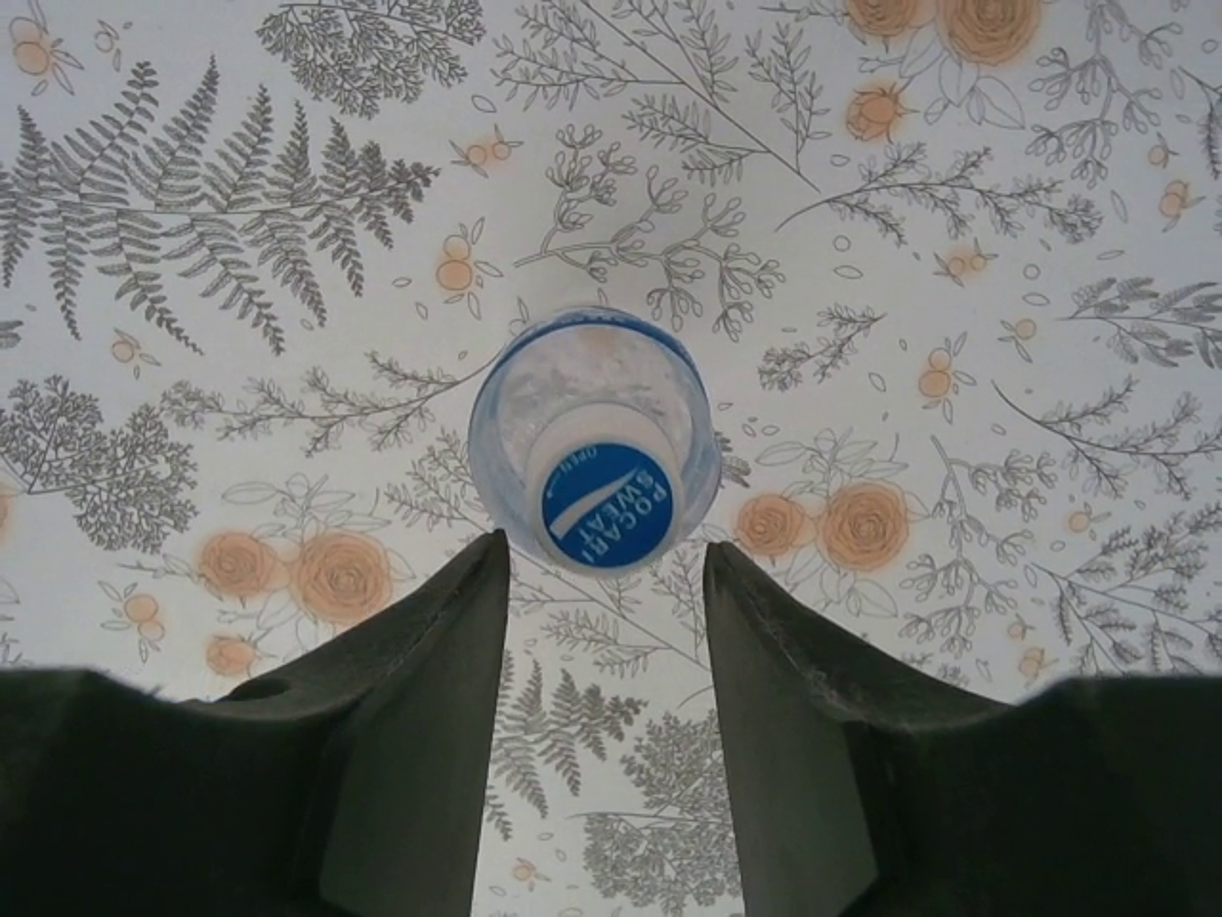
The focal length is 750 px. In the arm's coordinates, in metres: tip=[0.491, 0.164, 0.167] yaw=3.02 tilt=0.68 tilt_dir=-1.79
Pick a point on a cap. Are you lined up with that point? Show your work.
Cap: pixel (604, 488)
Where the gripper would land if lowered straight down: (605, 552)
Error right in the image ≈ -0.001 m
Error up in the image ≈ 0.015 m
Image right, in the arm's axes = (cos(yaw), sin(yaw)) = (cos(3.02), sin(3.02)) = (-0.993, 0.121)
Image up, in the arm's axes = (-sin(yaw), cos(yaw)) = (-0.121, -0.993)
Move = error right × image right + error up × image up = -0.001 × (-0.993, 0.121) + 0.015 × (-0.121, -0.993) = (-0.001, -0.015) m
Target = tip + move = (0.491, 0.164) + (-0.001, -0.015) = (0.490, 0.149) m
Length of the move = √((-0.001)² + (-0.015)²) = 0.015 m
Lined up (within 0.02 m)? 0.015 < 0.02, so yes
